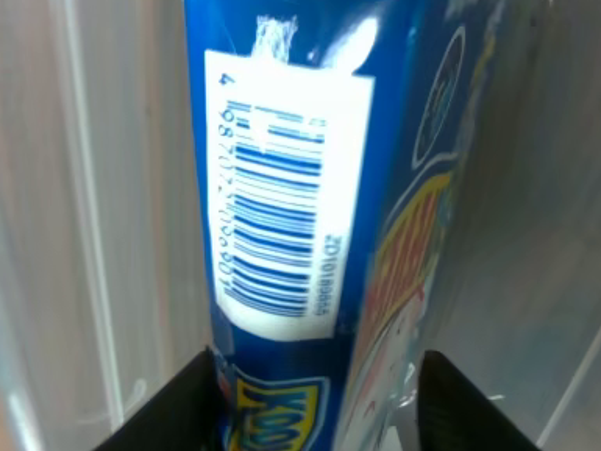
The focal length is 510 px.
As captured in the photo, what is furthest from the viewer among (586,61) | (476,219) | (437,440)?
(476,219)

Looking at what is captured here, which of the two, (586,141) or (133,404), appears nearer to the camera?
(586,141)

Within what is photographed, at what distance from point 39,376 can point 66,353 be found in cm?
1.7

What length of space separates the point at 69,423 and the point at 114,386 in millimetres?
30

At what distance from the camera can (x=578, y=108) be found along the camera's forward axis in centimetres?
16.9

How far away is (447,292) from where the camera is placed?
8.25 inches

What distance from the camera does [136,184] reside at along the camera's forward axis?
16.1 centimetres

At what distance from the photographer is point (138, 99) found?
146mm

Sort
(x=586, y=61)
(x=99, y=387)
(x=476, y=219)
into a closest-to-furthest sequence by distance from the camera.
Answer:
(x=586, y=61), (x=476, y=219), (x=99, y=387)

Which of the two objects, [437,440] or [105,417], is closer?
[437,440]

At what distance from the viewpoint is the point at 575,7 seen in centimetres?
14.8

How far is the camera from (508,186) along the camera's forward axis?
18.3 cm

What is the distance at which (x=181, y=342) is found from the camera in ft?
0.665

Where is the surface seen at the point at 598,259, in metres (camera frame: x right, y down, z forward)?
(0.129, 0.015, 0.213)

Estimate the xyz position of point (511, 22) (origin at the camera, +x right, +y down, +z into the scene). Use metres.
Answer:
(0.064, -0.061, 0.148)

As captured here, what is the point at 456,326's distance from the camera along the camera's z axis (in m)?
0.223

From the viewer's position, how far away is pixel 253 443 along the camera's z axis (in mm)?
74

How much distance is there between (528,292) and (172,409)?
190mm

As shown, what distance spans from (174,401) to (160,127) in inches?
3.97

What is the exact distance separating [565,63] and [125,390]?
20.7cm

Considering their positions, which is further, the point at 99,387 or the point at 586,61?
the point at 99,387

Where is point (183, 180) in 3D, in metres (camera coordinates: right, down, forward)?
(-0.037, -0.015, 0.163)

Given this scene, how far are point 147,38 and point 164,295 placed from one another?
0.303ft
